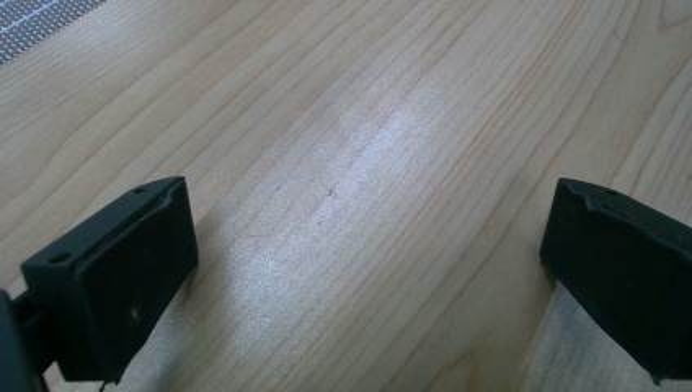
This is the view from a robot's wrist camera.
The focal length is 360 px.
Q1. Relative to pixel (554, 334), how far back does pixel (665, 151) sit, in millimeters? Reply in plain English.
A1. The additional distance from the camera to pixel (665, 151), beyond pixel (554, 334), is 21 mm.

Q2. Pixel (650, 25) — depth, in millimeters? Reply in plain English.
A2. In this image, the depth of pixel (650, 25) is roughly 132 mm.

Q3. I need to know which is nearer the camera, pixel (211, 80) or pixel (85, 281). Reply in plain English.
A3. In the comparison between pixel (211, 80) and pixel (85, 281), the closer to the camera is pixel (85, 281).

